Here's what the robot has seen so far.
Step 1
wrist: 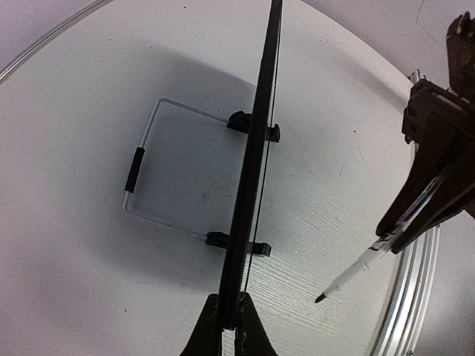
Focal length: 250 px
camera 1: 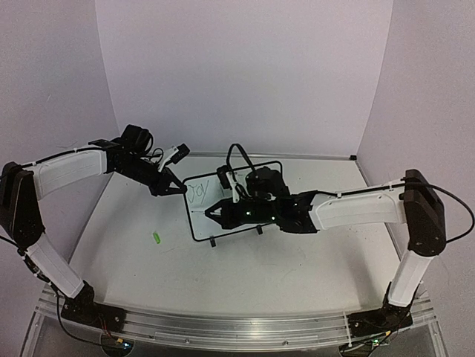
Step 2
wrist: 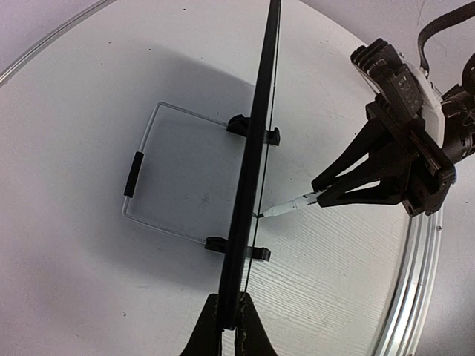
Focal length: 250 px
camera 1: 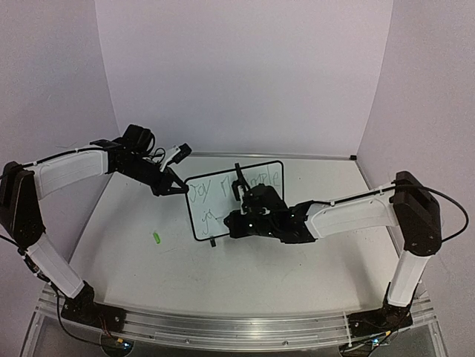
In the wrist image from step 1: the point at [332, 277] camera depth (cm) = 30
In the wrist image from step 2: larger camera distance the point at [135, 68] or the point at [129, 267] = point at [135, 68]
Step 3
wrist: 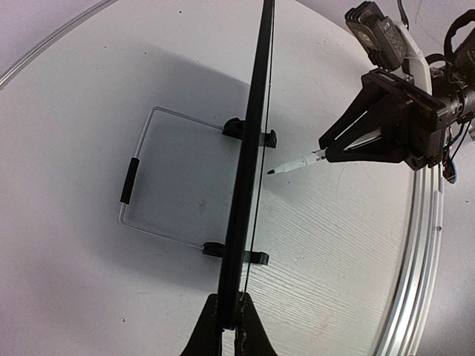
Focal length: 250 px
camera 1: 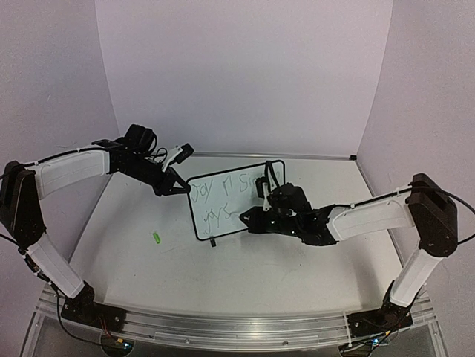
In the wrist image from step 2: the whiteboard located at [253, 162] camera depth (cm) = 8
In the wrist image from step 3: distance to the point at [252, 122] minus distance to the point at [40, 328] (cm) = -11
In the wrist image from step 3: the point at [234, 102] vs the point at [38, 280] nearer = point at [38, 280]
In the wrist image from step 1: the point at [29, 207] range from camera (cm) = 23
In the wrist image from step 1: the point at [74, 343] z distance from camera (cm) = 19
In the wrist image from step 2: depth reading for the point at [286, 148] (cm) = 35
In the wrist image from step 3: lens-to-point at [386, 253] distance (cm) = 33
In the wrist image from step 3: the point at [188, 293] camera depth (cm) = 25
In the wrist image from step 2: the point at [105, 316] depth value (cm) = 22
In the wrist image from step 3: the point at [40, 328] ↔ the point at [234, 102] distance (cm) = 39
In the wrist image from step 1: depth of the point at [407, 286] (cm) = 31
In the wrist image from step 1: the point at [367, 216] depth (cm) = 35
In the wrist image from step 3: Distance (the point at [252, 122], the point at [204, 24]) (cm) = 43
